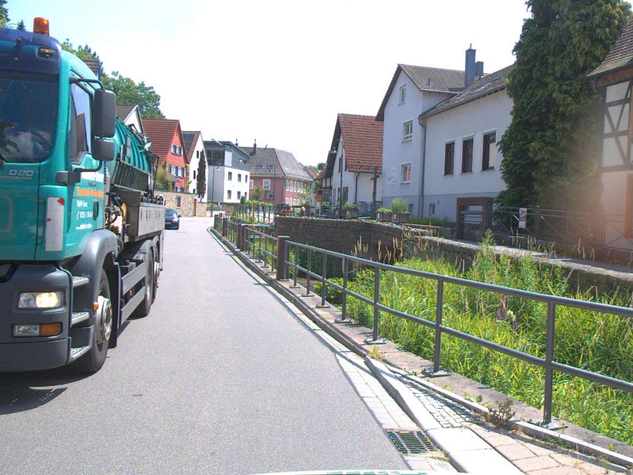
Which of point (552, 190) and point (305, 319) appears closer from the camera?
point (305, 319)

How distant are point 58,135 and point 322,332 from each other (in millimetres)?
4811

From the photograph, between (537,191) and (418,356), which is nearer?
(418,356)

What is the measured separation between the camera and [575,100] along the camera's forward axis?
23.5 meters

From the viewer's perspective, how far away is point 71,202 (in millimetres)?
5632

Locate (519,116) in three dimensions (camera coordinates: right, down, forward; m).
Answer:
(8.18, -4.63, 25.44)

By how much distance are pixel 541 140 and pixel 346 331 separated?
59.5ft

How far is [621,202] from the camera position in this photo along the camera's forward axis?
20.0m

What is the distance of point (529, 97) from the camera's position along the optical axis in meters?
25.2

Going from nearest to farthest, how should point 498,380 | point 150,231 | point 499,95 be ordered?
1. point 498,380
2. point 150,231
3. point 499,95

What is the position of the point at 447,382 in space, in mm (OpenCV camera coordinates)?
(1273, 1344, 6163)

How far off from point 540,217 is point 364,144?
33.9 m

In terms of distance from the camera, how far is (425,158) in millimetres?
39718

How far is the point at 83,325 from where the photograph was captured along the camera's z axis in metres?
5.85

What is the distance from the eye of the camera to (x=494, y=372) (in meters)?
6.76

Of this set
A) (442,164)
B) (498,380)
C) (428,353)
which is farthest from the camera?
(442,164)

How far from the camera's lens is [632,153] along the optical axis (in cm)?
1947

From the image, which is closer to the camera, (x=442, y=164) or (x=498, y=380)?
(x=498, y=380)

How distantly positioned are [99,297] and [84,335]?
42cm

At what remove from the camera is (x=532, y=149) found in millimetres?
24543

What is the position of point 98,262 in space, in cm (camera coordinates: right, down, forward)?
(-207, 22, 617)

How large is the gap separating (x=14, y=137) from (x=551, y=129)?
22.0m

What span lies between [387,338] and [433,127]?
31630 mm
